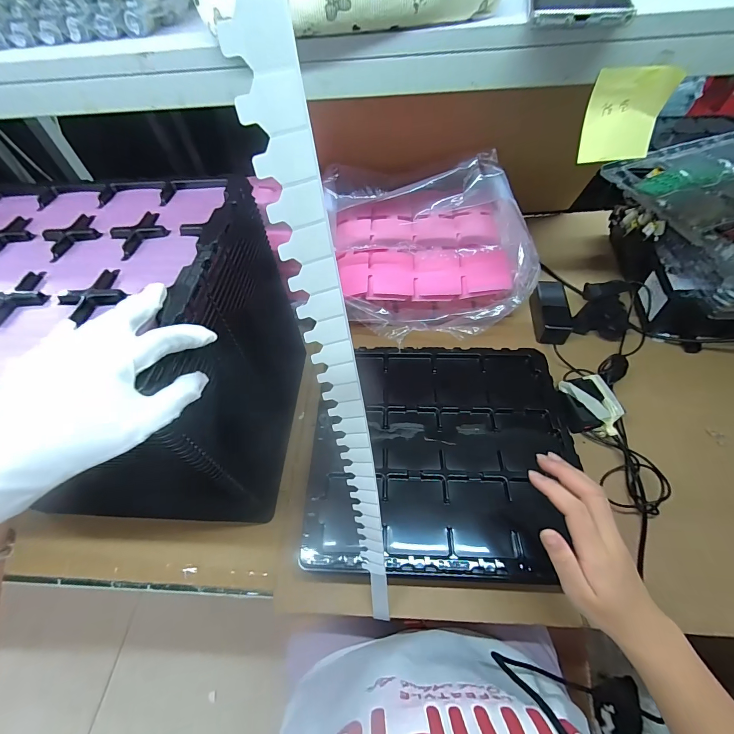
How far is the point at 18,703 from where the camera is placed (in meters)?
0.905

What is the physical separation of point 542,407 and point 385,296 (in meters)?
0.314

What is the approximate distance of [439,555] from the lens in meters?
0.410

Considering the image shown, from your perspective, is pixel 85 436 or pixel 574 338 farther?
pixel 574 338

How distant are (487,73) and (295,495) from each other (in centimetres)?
56.9

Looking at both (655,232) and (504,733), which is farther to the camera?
(655,232)

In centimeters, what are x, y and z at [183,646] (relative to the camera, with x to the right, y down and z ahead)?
(-53.1, 80.6, 98.3)

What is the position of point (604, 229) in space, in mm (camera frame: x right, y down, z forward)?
(562, -326, 806)

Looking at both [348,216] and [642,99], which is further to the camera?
[348,216]

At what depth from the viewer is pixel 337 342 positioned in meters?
0.232

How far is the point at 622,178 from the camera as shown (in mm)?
633

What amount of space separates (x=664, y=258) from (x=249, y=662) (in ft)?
4.603

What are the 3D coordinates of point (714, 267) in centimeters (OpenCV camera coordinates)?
(55.6, -16.0, 54.5)

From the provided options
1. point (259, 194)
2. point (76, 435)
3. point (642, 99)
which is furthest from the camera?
point (259, 194)

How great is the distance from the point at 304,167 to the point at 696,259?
0.721m

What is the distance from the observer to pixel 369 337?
588mm

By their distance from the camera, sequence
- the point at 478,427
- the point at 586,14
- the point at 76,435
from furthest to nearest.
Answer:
1. the point at 478,427
2. the point at 586,14
3. the point at 76,435

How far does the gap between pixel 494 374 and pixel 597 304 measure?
0.288 m

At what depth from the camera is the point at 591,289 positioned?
673mm

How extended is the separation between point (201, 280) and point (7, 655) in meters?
1.301

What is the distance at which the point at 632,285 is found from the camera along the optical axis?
665 mm

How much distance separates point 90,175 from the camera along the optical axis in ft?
2.312

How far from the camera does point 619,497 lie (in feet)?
1.637
